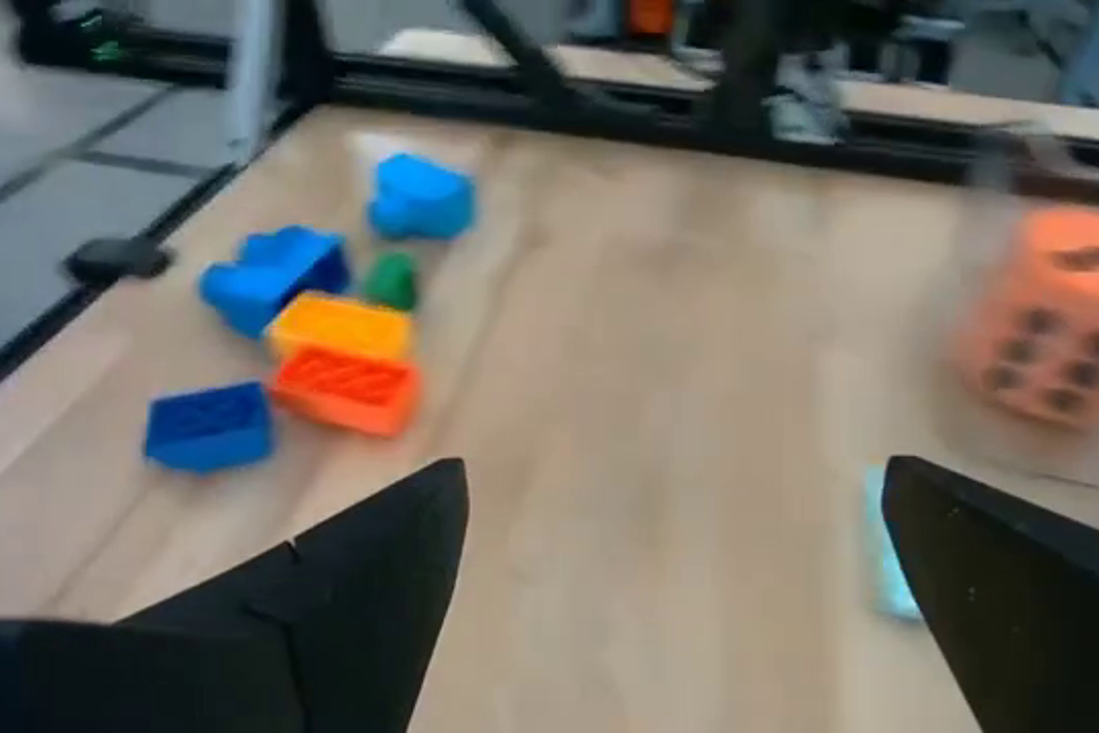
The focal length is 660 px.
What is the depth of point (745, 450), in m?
0.326
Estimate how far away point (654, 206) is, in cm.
47.6
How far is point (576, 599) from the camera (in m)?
0.269
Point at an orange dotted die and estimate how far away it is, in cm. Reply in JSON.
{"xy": [1083, 318], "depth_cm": 29.6}
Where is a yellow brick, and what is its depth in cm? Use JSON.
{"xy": [328, 322], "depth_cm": 34.4}
